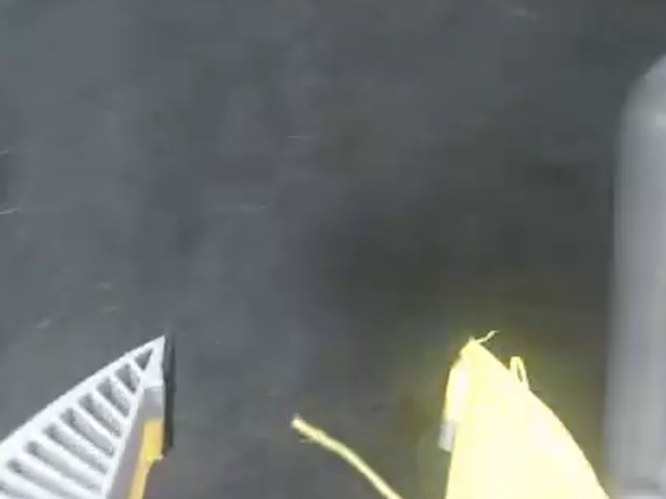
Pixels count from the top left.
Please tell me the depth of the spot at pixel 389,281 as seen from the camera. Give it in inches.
around 7 in

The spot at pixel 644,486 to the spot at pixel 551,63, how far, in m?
around 0.10 m

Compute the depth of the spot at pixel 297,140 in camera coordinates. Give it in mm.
around 173 mm

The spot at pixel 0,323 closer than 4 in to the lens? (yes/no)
no

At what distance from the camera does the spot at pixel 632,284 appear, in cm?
around 18 cm

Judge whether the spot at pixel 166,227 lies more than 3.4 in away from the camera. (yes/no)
yes

